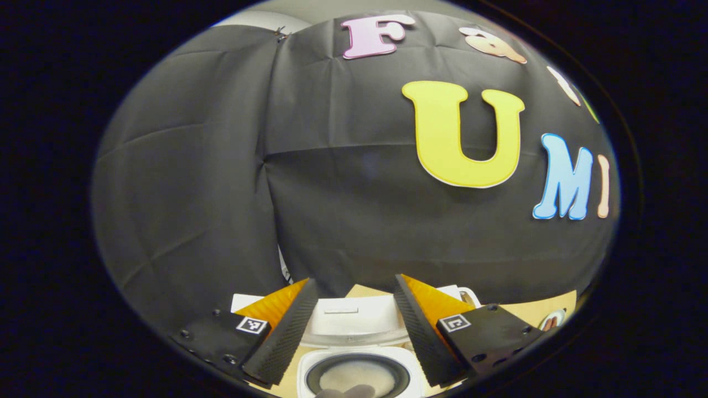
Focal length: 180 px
**Question:** What is the distance between pixel (x=270, y=246) and pixel (x=450, y=157), measured point to point in inches?
**Answer:** 29.8 inches

**Question:** Out of pixel (x=236, y=270) and pixel (x=267, y=247), which is closer in?
**Answer:** pixel (x=236, y=270)

**Question:** Between pixel (x=332, y=176) and pixel (x=355, y=169), what's the distance in inches?
**Answer:** 3.3 inches

**Question:** Find out if pixel (x=270, y=246) is farther than 63 inches from the camera
**Answer:** no

**Question:** What distance is pixel (x=450, y=157) from the camera at in inches?
**Answer:** 16.0 inches

**Question:** For the log: distance between pixel (x=267, y=247) and pixel (x=484, y=241) in inches?
**Answer:** 32.2 inches

